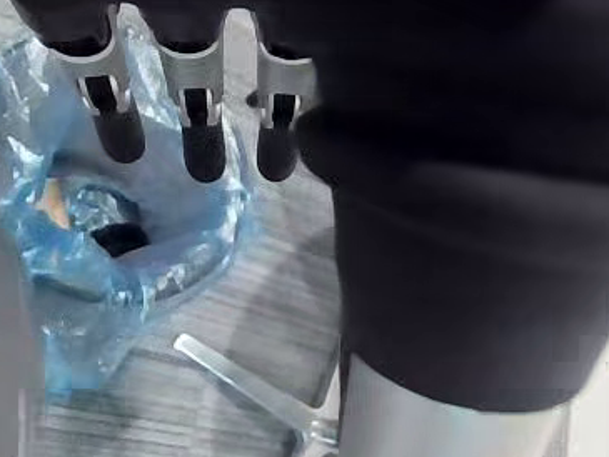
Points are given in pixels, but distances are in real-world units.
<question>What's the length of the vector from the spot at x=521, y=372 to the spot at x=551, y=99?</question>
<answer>roughly 1.3 inches</answer>
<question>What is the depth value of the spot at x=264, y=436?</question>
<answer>roughly 26.9 inches</answer>
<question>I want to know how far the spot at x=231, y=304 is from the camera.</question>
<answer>roughly 26.8 inches</answer>
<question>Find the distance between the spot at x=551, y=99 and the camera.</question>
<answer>roughly 2.1 inches</answer>
